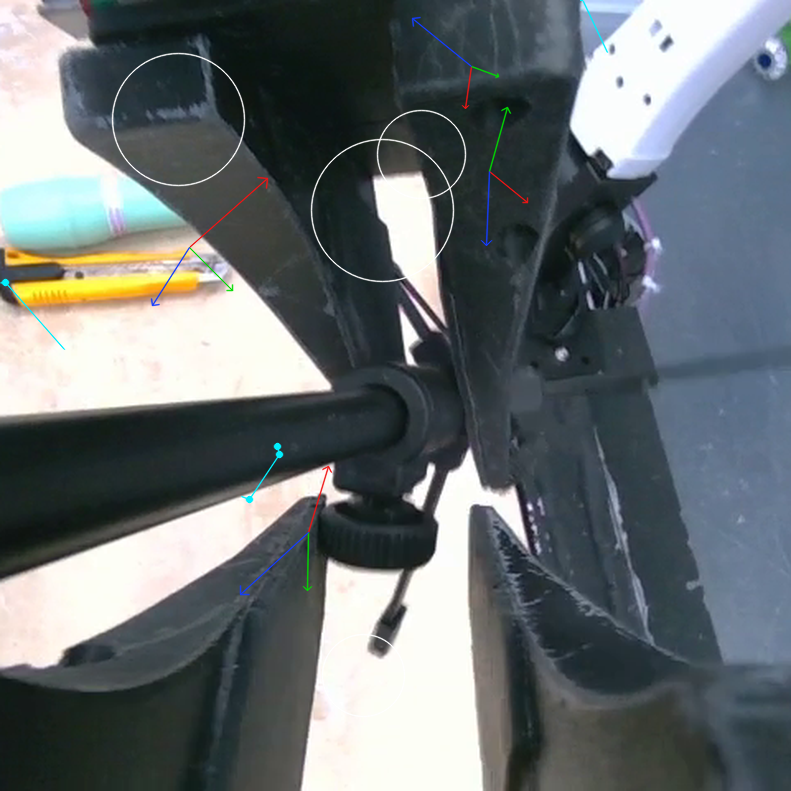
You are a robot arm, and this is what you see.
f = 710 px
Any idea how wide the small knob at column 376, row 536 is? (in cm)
1.2 cm
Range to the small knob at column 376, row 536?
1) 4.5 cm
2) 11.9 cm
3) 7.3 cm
2) 11.9 cm
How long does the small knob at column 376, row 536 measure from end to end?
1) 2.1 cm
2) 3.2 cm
1) 2.1 cm
